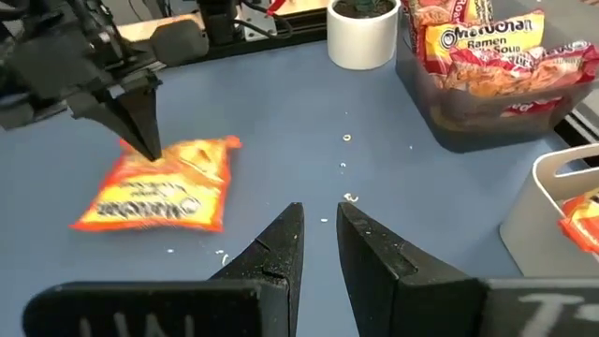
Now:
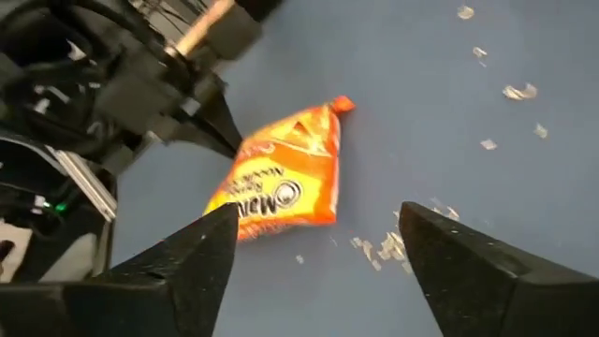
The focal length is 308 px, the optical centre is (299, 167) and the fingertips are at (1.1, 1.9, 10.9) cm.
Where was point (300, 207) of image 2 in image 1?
[200, 217]
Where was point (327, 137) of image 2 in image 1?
[221, 166]
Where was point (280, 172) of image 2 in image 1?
[184, 187]
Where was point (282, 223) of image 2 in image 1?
[180, 226]
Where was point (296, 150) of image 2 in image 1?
[198, 171]
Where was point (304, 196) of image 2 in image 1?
[202, 210]
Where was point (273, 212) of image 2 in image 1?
[177, 217]
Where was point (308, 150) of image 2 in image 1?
[207, 173]
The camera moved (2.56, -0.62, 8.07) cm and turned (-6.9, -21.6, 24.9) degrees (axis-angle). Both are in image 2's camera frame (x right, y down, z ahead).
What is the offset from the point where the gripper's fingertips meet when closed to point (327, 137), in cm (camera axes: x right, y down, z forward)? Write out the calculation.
Match in image 1: (221, 166)
Lens distortion: small
Corrected for the turn = (221, 166) rotated by (6.9, 21.6, -24.9) degrees = (334, 137)
Shift in x = 334 − 327 = 7 px, too small to triangulate
Estimated depth ≈ 22.8 cm
Right of the camera = (x − centre x) × depth ÷ focal length = (327 − 299) × 22.8 ÷ 308 = 2.1 cm
Down from the camera = (y − centre y) × depth ÷ focal length = (137 − 167) × 22.8 ÷ 308 = -2.2 cm
From the fingertips = (right, down, depth) − fingertips = (2.1, -2.2, 22.8) − (1.1, 1.9, 10.9) = (1.0, -4.1, 11.9) cm
Is that point where the fingertips would close? no
